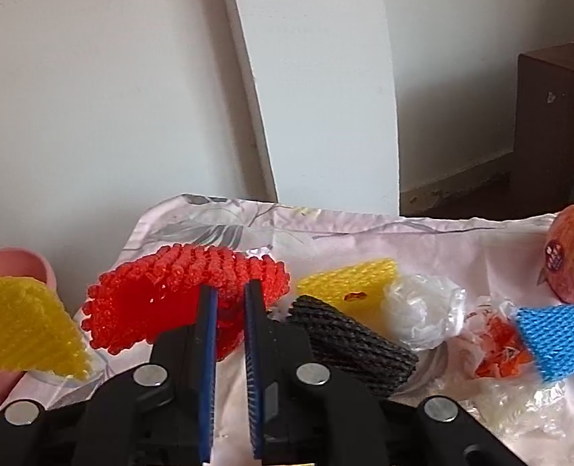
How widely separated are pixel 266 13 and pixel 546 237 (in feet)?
1.72

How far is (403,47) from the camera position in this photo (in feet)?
3.15

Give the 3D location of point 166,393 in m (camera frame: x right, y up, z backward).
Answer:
(-0.022, -0.031, -0.072)

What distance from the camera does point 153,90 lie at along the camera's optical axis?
2.319 ft

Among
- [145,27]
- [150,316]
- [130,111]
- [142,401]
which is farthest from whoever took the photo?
[130,111]

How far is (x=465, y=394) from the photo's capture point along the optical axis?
0.23 m

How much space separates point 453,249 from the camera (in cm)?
36.2

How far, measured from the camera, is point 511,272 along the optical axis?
329 millimetres

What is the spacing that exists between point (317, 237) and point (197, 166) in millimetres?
471

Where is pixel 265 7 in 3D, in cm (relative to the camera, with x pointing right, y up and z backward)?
(-2.5, 35.6, -59.2)

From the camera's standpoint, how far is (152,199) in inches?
32.29

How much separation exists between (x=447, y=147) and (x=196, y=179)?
30.23 inches

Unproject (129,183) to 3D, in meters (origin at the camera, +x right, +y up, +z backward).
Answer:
(-0.312, 0.096, -0.785)

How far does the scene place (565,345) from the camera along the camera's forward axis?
21.7cm

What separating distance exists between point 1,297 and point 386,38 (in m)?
0.73

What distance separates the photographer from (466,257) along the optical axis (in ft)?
1.16

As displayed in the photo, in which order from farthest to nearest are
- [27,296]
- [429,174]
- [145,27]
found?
[429,174]
[145,27]
[27,296]

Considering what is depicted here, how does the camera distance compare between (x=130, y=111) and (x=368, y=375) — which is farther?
(x=130, y=111)

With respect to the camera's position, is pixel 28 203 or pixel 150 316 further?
pixel 28 203

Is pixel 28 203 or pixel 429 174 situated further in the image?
pixel 429 174

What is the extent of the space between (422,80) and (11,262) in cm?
102.6

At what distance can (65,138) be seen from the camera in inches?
27.20

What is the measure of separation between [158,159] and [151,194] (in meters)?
0.08
